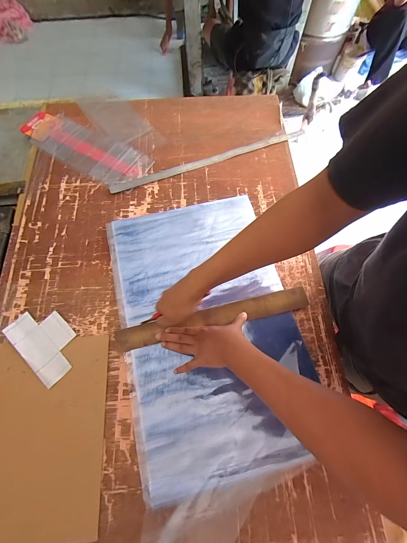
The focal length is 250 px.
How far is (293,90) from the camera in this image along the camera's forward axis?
2114 mm

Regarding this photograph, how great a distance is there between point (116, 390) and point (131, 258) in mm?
293

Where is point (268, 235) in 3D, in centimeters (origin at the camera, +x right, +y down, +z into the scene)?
(10.0, -5.5, 38.1)

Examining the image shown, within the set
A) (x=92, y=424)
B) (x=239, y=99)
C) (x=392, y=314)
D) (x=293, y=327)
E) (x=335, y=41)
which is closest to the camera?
(x=392, y=314)

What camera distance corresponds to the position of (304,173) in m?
2.203

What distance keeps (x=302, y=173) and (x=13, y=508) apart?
8.222 ft

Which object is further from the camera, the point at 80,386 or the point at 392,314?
the point at 80,386

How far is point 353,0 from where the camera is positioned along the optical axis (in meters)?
1.786

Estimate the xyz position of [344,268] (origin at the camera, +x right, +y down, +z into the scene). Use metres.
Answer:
(0.304, -0.007, 0.532)

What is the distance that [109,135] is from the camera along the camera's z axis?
75.2 cm

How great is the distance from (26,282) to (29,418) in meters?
0.296

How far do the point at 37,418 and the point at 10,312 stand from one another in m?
0.243

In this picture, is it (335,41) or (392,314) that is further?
(335,41)

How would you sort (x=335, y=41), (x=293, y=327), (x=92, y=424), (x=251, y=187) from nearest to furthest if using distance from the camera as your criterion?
(x=92, y=424), (x=293, y=327), (x=251, y=187), (x=335, y=41)

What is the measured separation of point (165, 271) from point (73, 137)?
52.7 centimetres

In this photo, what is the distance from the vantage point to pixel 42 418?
485 mm

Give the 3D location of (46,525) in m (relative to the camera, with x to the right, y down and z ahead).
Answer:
(-0.273, 0.441, 0.428)

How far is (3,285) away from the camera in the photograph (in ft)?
1.944

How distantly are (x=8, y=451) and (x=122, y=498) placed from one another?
0.234 meters

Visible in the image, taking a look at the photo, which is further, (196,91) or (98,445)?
(196,91)

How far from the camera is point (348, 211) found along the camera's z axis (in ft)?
1.094

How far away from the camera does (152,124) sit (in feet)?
2.554

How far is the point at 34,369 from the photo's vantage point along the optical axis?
1.693ft
